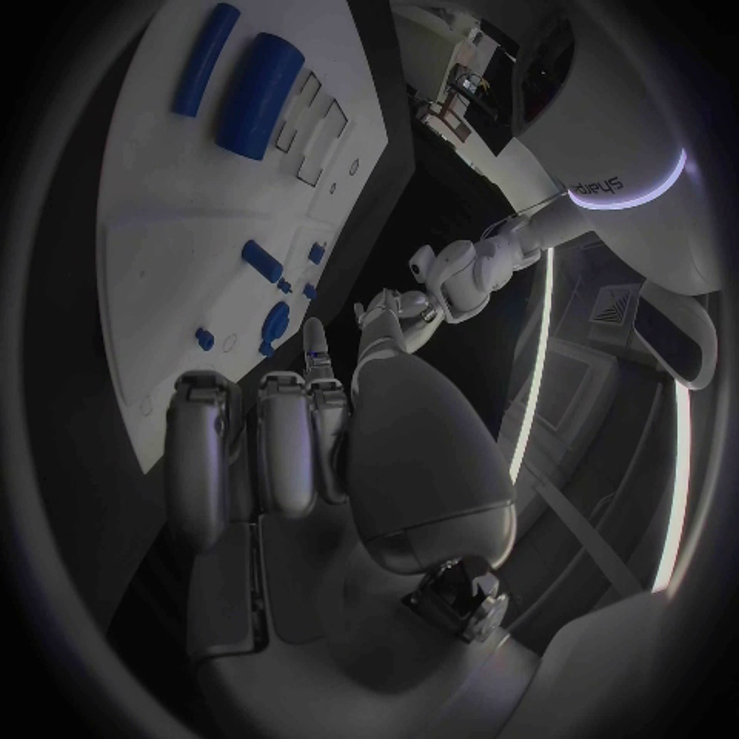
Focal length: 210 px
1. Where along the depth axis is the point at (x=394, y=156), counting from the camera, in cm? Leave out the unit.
40
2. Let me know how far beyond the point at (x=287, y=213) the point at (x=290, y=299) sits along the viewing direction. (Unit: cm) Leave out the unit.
15
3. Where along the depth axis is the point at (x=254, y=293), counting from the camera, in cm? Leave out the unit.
22
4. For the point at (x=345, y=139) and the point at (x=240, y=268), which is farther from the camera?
point at (x=345, y=139)
